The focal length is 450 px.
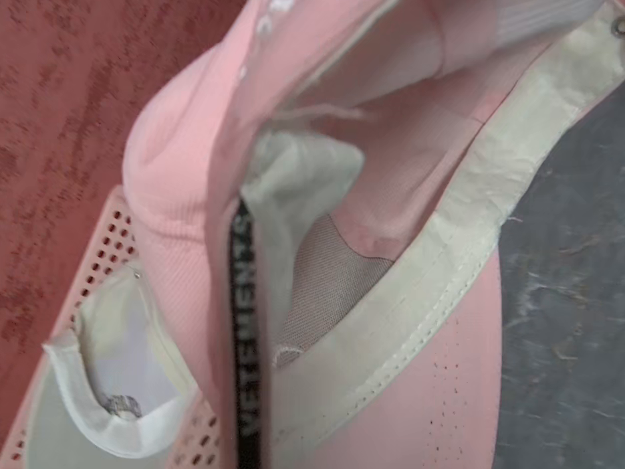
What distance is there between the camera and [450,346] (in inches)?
7.86

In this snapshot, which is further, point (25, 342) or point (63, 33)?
point (25, 342)

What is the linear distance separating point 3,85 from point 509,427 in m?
0.492

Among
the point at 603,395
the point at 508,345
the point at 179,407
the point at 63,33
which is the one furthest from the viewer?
the point at 63,33

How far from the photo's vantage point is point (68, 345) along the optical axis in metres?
0.405

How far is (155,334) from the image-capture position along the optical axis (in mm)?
350

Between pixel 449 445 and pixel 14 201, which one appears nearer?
pixel 449 445

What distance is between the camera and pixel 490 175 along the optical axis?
201 mm

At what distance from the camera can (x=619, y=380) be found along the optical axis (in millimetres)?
249

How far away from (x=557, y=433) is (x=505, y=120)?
160 millimetres

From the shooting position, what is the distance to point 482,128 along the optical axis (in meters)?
0.200

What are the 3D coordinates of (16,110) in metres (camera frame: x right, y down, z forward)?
(-0.296, -0.116, 0.417)

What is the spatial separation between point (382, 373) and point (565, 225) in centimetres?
16.8

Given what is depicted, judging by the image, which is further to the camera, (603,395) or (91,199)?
(91,199)

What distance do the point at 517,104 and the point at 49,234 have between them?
0.467 m

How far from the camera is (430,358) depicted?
194 mm

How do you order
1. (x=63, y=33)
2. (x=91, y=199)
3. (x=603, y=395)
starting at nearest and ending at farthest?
(x=603, y=395)
(x=63, y=33)
(x=91, y=199)

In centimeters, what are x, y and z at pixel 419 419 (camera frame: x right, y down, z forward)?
(4.2, 7.1, 18.9)

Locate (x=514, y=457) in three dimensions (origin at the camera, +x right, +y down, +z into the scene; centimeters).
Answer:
(10.8, 11.5, 26.1)

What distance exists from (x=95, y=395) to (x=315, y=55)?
1.464 feet

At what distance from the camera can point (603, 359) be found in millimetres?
255

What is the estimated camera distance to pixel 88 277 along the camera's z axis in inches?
18.39

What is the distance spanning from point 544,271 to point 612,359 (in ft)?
0.176
